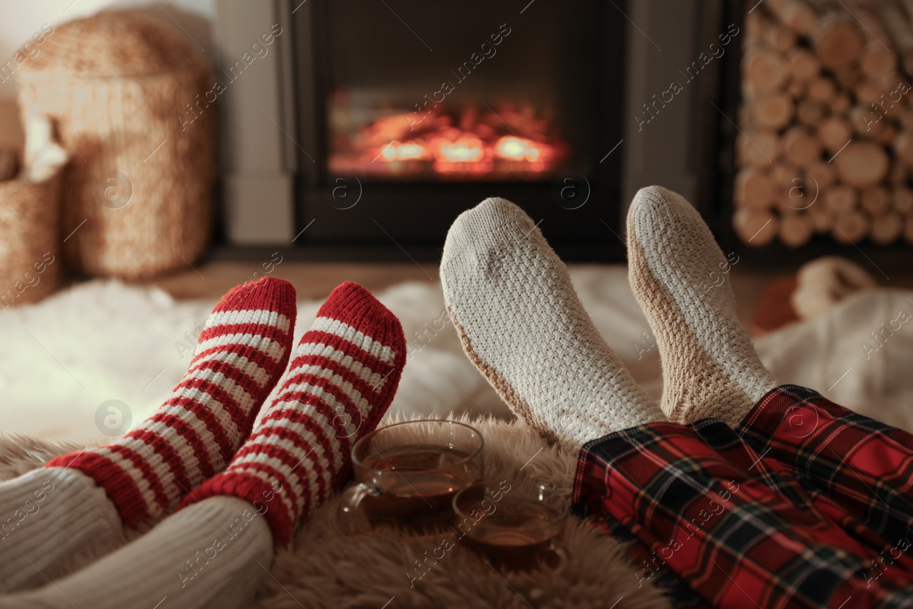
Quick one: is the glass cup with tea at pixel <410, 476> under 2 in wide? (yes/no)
No.

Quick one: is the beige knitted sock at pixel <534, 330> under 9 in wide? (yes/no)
Yes.

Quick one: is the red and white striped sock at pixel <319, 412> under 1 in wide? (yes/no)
No.

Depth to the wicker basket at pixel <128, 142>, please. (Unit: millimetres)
~2005 mm.

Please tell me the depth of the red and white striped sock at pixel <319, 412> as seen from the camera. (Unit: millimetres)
~1018 mm.

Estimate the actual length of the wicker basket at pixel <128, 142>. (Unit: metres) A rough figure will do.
~0.46 m.

